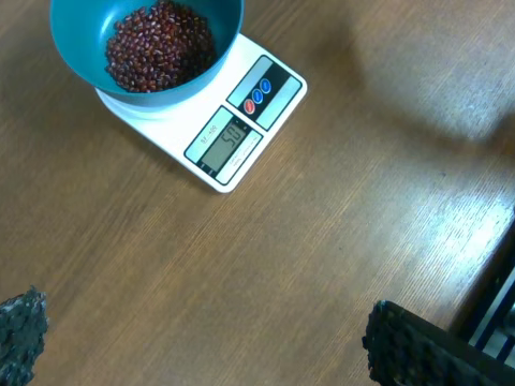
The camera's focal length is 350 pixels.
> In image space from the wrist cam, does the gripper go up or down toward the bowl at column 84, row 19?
Up
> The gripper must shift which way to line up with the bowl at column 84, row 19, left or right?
Left
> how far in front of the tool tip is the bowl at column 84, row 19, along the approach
Approx. 0.302m
